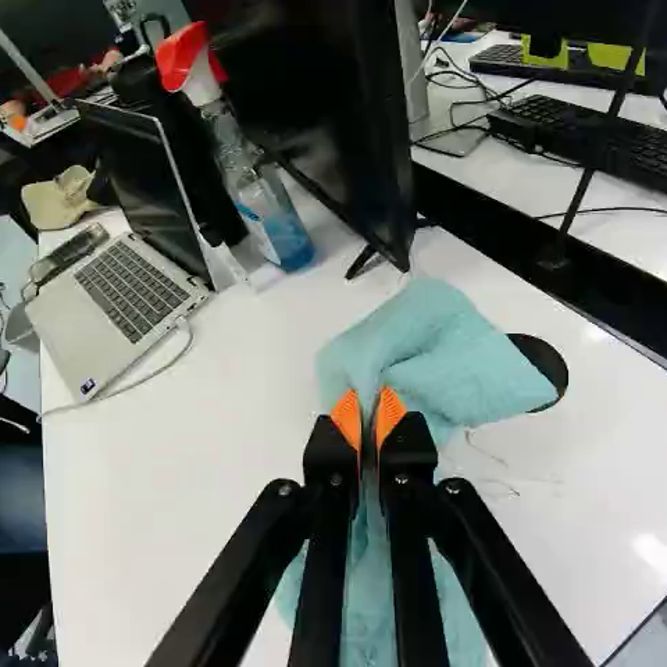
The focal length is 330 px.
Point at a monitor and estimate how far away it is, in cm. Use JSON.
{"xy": [132, 145], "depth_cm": 43.1}
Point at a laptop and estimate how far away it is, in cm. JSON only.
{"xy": [107, 309], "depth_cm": 51.6}
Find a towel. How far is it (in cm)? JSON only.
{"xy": [428, 346], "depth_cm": 21.5}
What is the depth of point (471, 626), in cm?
14.7
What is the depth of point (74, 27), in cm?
132.3
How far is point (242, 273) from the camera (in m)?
0.46
